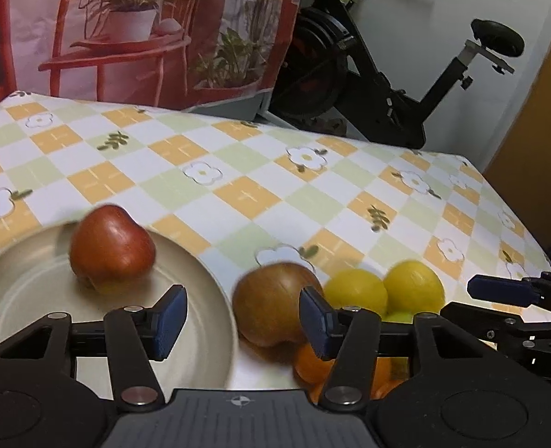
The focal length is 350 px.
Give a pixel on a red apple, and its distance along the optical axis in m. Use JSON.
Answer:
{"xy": [112, 253], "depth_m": 0.205}

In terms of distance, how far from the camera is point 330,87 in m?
1.340

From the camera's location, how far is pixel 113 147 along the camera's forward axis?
0.371 meters

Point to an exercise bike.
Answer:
[372, 94]

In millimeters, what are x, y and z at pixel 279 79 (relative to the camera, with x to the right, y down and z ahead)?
(28, -635, 1436)

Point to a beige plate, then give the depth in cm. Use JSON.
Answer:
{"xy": [16, 315], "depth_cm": 19.1}

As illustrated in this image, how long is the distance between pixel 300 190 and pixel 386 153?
0.229 meters

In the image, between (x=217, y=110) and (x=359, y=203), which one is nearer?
(x=359, y=203)

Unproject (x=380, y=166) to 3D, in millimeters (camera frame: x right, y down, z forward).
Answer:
(161, -86, 511)

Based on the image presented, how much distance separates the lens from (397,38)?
1.316 m

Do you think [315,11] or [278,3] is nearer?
[278,3]

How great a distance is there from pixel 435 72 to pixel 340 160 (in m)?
1.149

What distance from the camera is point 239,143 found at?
44.8cm

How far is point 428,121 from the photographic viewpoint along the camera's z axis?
56.40 inches

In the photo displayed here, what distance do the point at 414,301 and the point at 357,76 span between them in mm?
1210

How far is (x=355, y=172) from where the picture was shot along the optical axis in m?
0.472

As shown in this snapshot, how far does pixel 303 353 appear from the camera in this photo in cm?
22.4

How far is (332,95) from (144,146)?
44.79 inches

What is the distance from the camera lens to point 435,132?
143.2 cm

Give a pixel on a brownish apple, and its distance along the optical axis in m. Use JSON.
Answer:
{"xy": [269, 306], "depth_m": 0.219}

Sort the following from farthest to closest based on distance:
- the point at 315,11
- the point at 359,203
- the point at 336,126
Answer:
the point at 336,126 → the point at 315,11 → the point at 359,203
